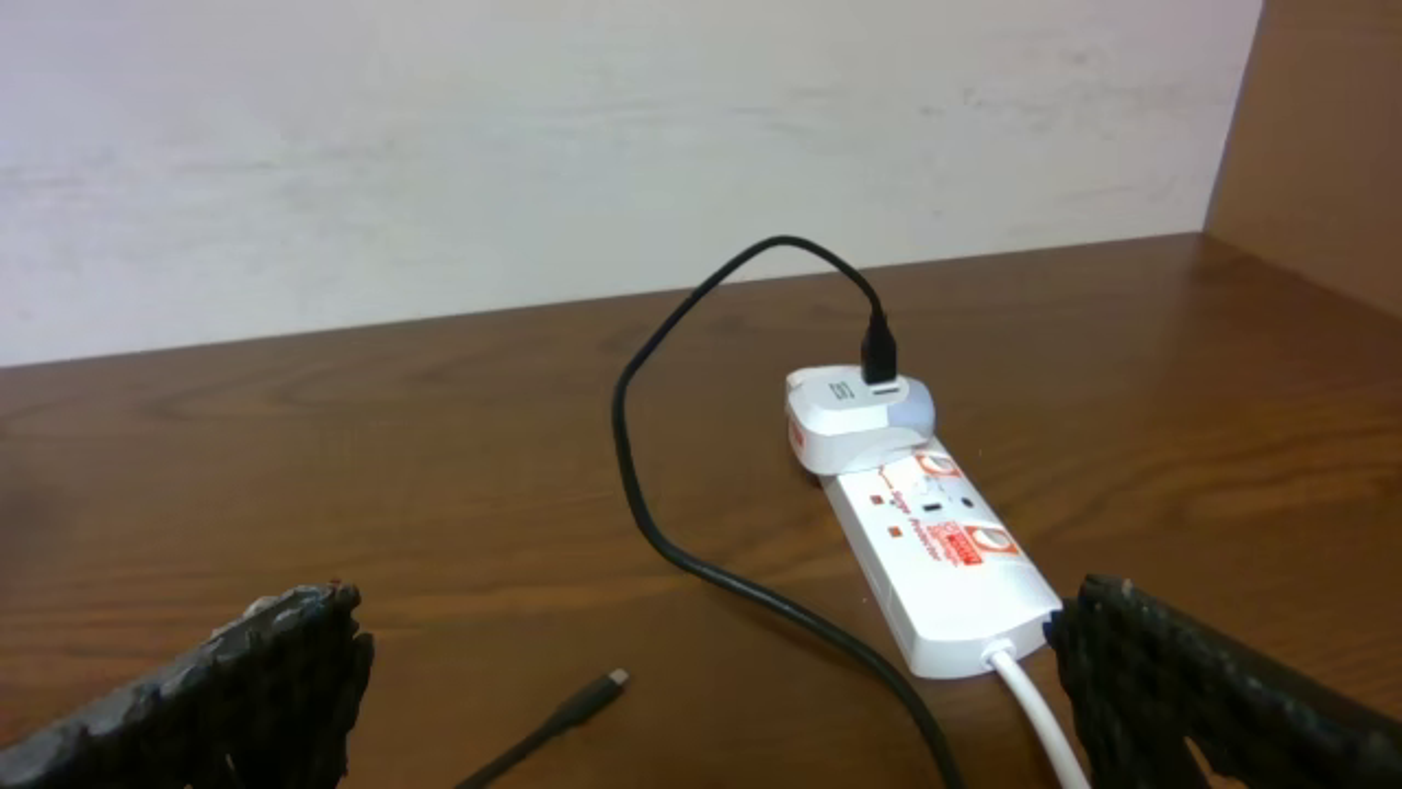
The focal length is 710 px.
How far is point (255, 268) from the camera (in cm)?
56.8
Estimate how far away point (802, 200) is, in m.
0.596
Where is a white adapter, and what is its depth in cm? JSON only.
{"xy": [859, 424], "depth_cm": 34.0}
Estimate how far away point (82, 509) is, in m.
0.408
